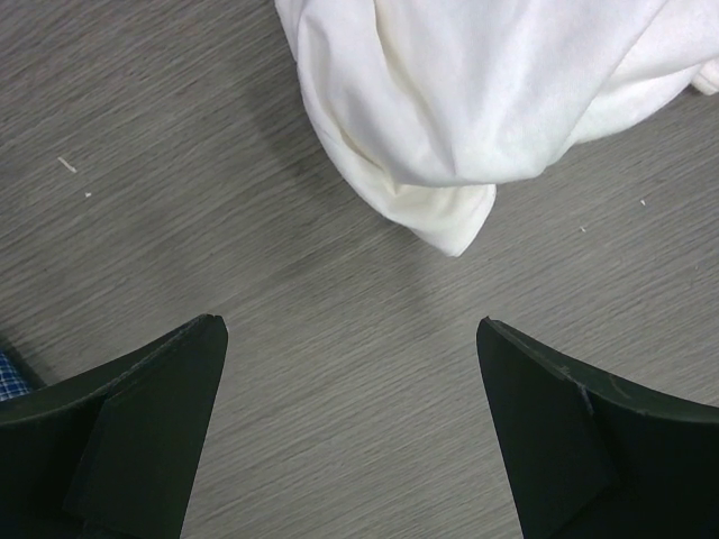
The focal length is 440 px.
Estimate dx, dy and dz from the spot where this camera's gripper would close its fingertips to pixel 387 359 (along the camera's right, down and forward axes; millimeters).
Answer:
(18, 32, 103)

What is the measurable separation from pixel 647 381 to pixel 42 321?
1.148 feet

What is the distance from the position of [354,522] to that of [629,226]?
239 millimetres

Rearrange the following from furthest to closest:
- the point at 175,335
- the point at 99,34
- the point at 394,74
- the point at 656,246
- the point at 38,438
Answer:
the point at 656,246 > the point at 99,34 > the point at 394,74 > the point at 175,335 > the point at 38,438

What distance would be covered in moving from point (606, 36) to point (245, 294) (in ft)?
0.644

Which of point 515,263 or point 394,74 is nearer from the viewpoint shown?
point 394,74

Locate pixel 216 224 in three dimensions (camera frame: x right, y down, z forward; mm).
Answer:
(-77, -26, 235)

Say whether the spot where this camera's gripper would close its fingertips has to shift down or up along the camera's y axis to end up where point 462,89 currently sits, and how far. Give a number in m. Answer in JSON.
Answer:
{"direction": "up", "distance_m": 0.079}

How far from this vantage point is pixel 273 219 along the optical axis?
235mm

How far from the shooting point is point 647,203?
23.6 cm

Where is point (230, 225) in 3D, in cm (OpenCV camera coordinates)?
(-6.9, -2.5, 23.6)

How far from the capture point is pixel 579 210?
0.776 ft

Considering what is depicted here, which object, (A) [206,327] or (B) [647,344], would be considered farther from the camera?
(B) [647,344]

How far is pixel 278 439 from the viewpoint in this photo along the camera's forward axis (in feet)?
0.859

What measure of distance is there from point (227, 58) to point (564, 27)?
0.157 metres

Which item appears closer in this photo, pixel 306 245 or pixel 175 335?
pixel 175 335

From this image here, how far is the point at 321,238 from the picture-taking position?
238 millimetres

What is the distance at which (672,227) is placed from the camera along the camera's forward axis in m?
0.239

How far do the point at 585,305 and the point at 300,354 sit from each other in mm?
164

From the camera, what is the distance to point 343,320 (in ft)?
0.812

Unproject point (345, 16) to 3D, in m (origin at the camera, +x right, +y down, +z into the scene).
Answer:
(-0.005, -0.088, 0.150)

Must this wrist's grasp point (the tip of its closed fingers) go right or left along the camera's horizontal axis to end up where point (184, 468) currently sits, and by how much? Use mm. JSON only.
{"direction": "left", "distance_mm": 43}

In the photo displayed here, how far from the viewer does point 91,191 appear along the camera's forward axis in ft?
0.757

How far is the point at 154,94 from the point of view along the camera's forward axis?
0.727 feet

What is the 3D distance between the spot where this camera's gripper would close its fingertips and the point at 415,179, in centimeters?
5.9

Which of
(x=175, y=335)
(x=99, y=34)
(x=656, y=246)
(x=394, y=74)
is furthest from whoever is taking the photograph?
(x=656, y=246)

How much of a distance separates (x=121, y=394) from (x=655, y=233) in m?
0.263
